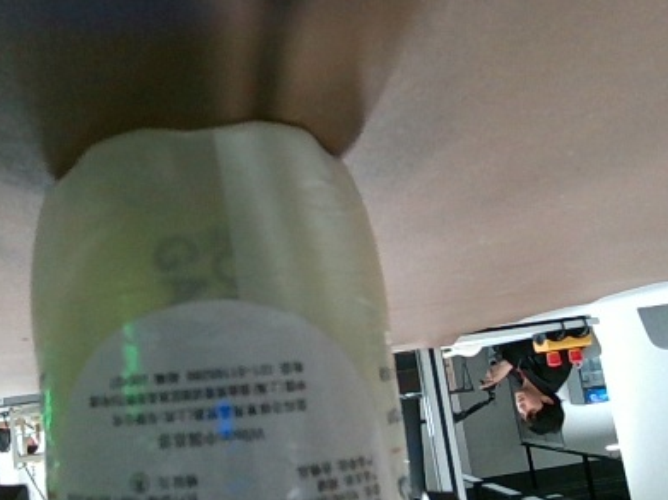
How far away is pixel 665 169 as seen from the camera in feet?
0.657

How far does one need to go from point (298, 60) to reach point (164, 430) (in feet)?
0.194

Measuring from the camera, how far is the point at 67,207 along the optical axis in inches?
4.40

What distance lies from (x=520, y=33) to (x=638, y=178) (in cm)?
12.1

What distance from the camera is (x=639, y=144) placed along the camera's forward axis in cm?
16.9

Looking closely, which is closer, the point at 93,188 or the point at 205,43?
the point at 205,43

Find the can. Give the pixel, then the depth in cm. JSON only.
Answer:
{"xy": [214, 494], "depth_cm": 9.7}

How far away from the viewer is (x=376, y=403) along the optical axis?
0.383ft

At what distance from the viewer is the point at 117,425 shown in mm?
100

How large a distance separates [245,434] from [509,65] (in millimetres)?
73

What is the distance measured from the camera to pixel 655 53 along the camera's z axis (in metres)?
0.117

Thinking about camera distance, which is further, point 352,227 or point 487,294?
point 487,294

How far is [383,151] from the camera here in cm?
14.2

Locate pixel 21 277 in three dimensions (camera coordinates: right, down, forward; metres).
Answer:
(-0.100, 0.009, 0.202)

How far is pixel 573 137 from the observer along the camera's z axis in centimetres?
15.5

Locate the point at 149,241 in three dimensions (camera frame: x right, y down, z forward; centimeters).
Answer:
(-3.0, -0.1, 10.5)

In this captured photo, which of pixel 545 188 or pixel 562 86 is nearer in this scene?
pixel 562 86

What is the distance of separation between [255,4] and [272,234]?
0.039 m
